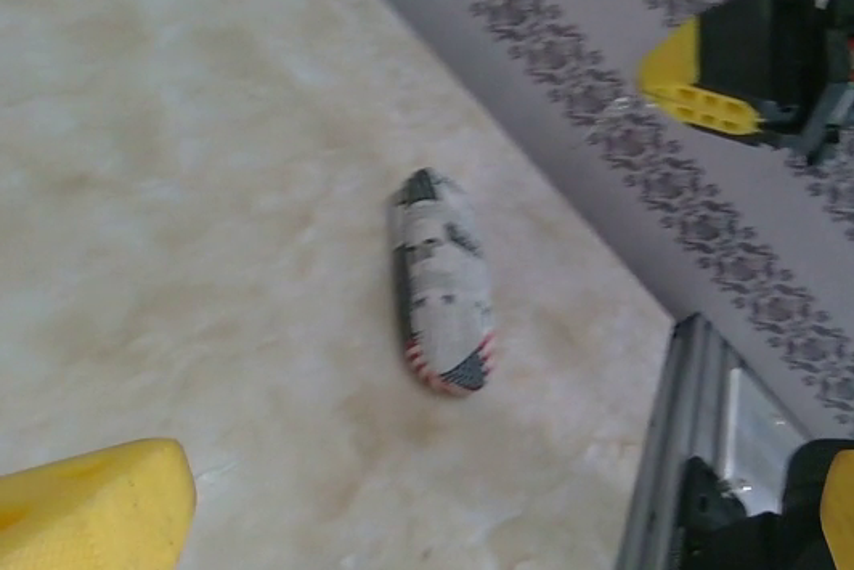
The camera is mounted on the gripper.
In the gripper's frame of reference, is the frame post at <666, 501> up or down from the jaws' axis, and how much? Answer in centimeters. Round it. Shift 30 cm down.
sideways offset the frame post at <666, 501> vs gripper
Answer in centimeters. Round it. About 12 cm right, I think.
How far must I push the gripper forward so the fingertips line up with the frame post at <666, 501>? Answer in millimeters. Roughly 267 mm.
